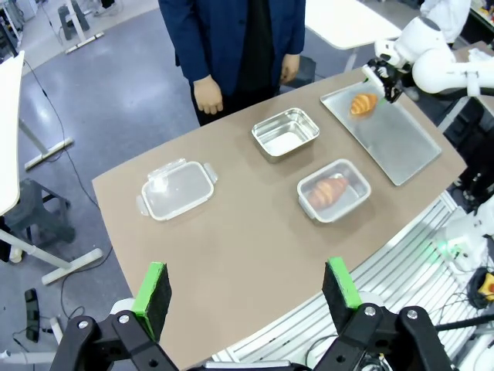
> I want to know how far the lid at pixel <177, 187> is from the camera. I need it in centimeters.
76.0 cm
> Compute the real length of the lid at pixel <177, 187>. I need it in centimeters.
23.2 cm
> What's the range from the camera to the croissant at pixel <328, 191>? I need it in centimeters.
74.4 cm
